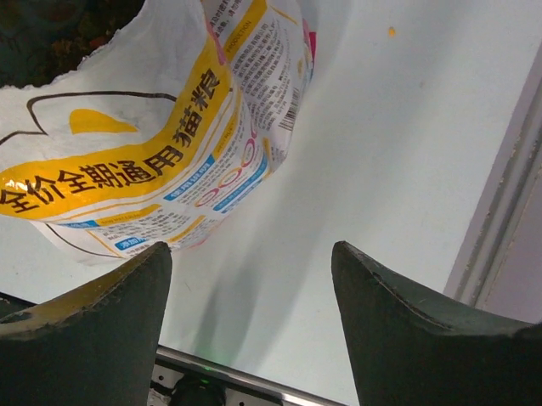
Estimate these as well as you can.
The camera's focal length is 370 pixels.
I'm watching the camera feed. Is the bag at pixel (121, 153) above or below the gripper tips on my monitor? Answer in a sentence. In the 2D image, the bag at pixel (121, 153) is above the gripper tips.
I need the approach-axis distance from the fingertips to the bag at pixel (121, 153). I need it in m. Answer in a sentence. Along the gripper's pointing direction, the bag at pixel (121, 153) lies ahead of the fingertips by 0.029 m.
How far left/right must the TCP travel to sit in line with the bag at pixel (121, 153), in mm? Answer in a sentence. I need to move sideways to line up with the bag at pixel (121, 153), and the move is 52 mm left.
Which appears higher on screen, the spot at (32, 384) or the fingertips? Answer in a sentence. In the photo, the fingertips appear higher than the spot at (32, 384).
